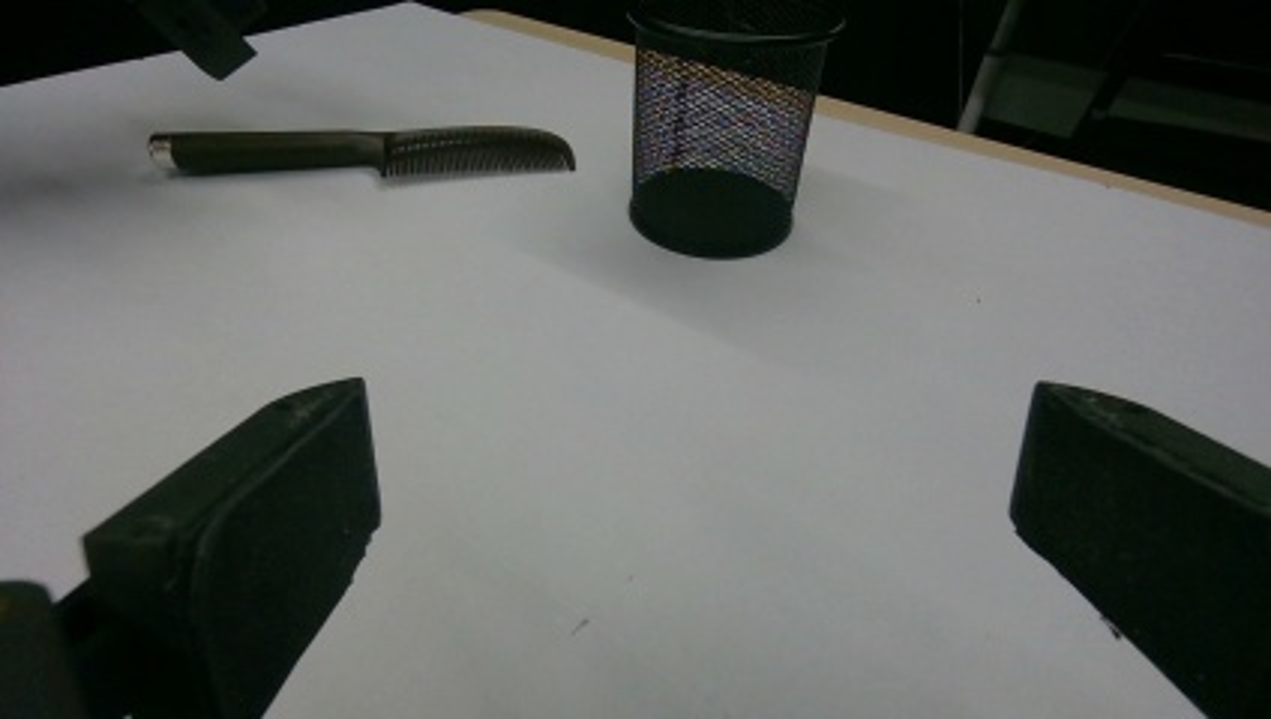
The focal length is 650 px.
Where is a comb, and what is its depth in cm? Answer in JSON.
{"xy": [358, 148], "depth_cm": 35.5}
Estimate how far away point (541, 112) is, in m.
0.432
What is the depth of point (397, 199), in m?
0.336
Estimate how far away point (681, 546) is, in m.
0.191
